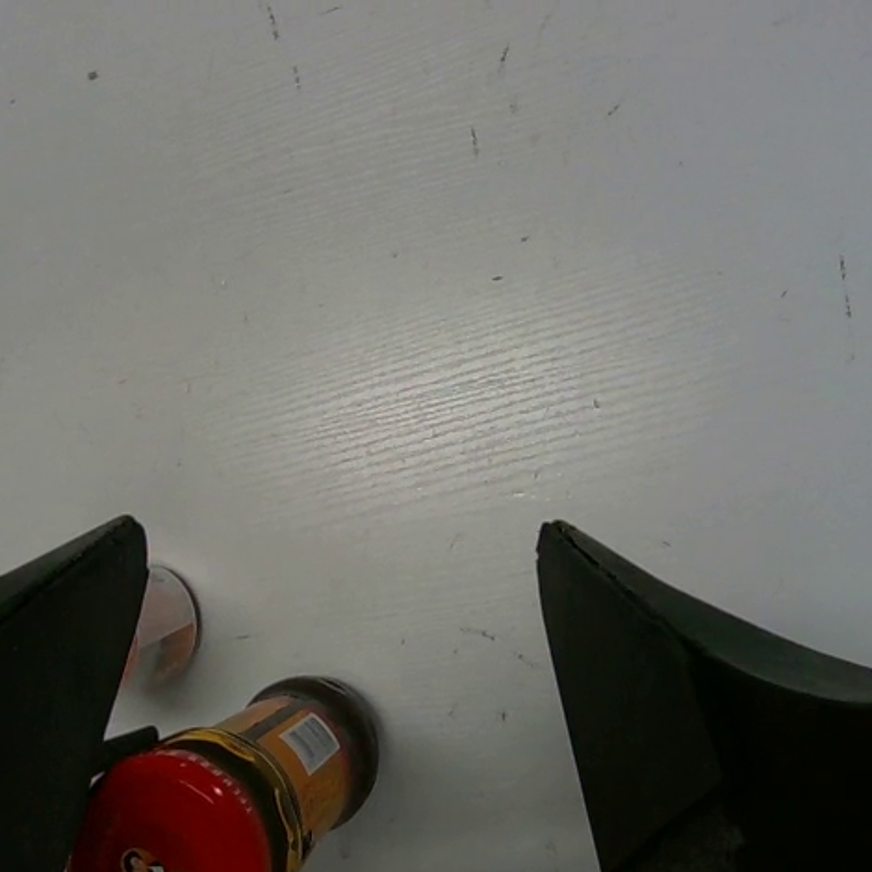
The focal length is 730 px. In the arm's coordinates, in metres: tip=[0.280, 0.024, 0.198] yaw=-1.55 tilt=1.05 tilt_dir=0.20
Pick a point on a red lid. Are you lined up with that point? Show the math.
Red lid: at (171, 822)
Spot straight below the gripper: (478, 545)
Offset right in the picture ≈ -0.070 m
Offset up in the picture ≈ -0.083 m
Picture right, in the arm's axes = (cos(yaw), sin(yaw)) = (cos(-1.55), sin(-1.55)) = (0.021, -1.000)
Picture up, in the arm's axes = (-sin(yaw), cos(yaw)) = (1.000, 0.021)
Move = offset right × picture right + offset up × picture up = -0.070 × (0.021, -1.000) + (-0.083) × (1.000, 0.021) = (-0.084, 0.068) m
Goal = tip + move = (0.280, 0.024) + (-0.084, 0.068) = (0.196, 0.092) m
Length of the move = √((-0.084)² + 0.068²) = 0.108 m
Lined up (within 0.02 m)? 0.108 ≥ 0.02, so no
